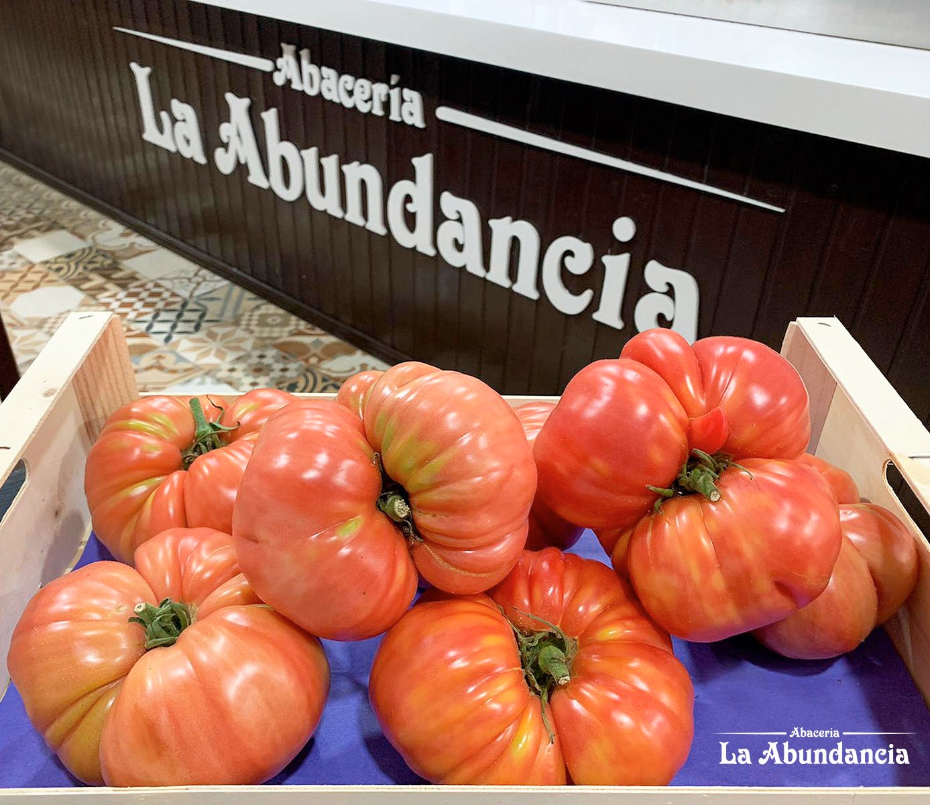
Measured from the camera, the tomato stem located at (x=545, y=660) is 44.3 centimetres away.
Relative to the camera, the red tomato located at (x=536, y=682) sits at a depth of 44.2 centimetres.
The actual distance between the tomato stem located at (x=545, y=660) and the red tomato located at (x=536, y=682) is close to 0.9 centimetres.
Measured point to point, the spot at pixel (x=768, y=508) and the spot at pixel (x=420, y=512) are 13.1 centimetres apart.
